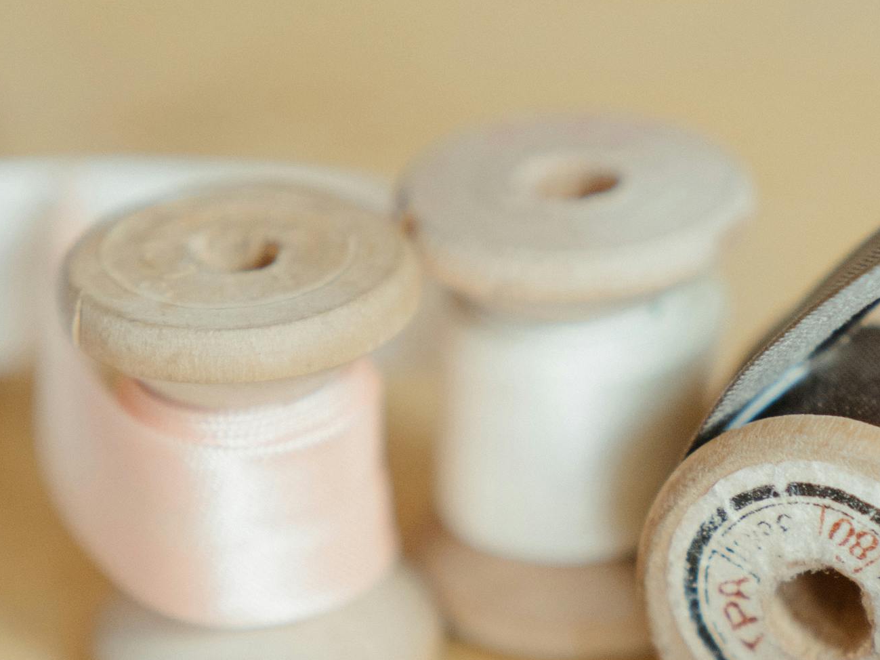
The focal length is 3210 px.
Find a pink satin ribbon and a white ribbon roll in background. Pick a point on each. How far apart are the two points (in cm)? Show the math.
Pink satin ribbon: at (221, 491), depth ~ 26.6 cm
White ribbon roll in background: at (570, 422), depth ~ 27.5 cm
Offset in the image plane ~ 2.9 cm
Depth offset = 27.5 - 26.6 = 0.9 cm
Distance = sqrt(offset in the image plane**2 + depth offset**2) = sqrt(2.9**2 + 0.9**2) = 3.0 cm
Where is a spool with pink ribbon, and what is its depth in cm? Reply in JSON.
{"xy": [238, 463], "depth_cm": 26.5}
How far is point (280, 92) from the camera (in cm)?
40.3
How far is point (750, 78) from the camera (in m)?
0.403
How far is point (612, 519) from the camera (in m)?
0.280
